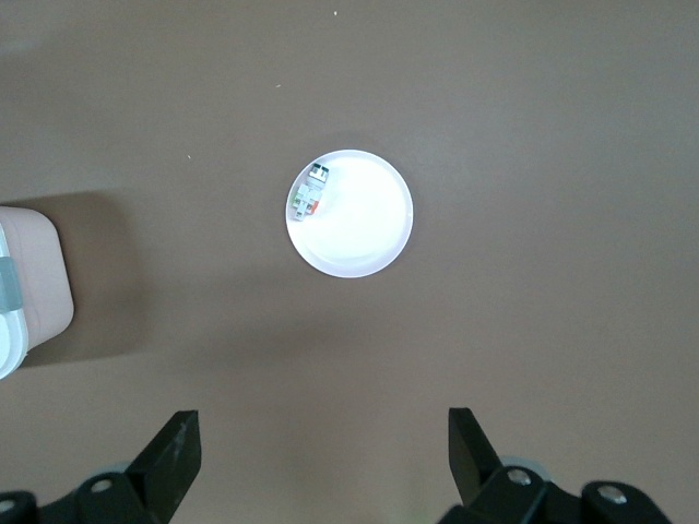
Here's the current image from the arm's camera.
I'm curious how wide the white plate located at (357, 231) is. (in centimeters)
about 18.2 centimeters
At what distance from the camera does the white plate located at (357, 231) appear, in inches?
about 24.7 inches
